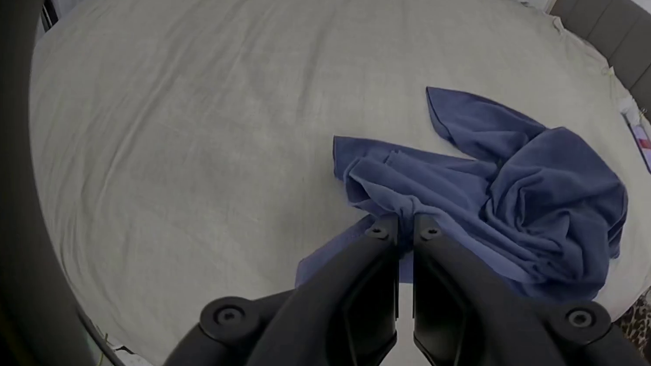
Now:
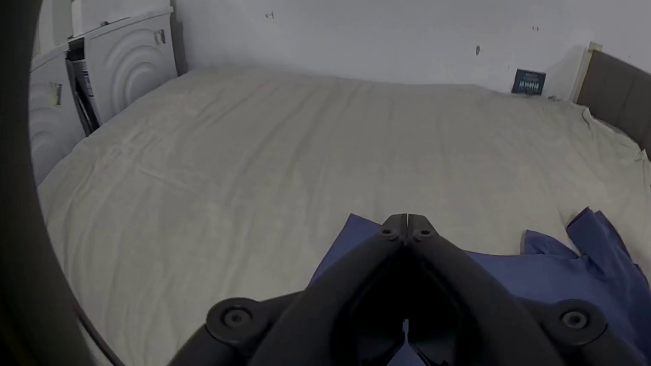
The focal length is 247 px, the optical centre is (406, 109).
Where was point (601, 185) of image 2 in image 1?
[566, 75]
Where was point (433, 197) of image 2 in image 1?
[384, 35]
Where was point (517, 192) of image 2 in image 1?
[476, 51]
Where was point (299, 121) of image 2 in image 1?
out of view
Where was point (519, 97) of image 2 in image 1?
out of view
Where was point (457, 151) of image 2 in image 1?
[417, 8]
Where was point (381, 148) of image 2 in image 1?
out of view
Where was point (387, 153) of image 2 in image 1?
out of view
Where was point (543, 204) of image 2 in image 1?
[503, 68]
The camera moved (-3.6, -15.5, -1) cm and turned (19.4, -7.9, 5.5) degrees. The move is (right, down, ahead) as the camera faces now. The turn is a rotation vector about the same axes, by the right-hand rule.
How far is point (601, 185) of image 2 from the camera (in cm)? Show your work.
Same point in image 1: (566, 75)
Lens distortion: too large to triangulate
Depth by eye ≈ 51.3 cm
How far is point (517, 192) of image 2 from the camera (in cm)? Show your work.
Same point in image 1: (476, 51)
Lens distortion: too large to triangulate
Depth by eye ≈ 49.7 cm
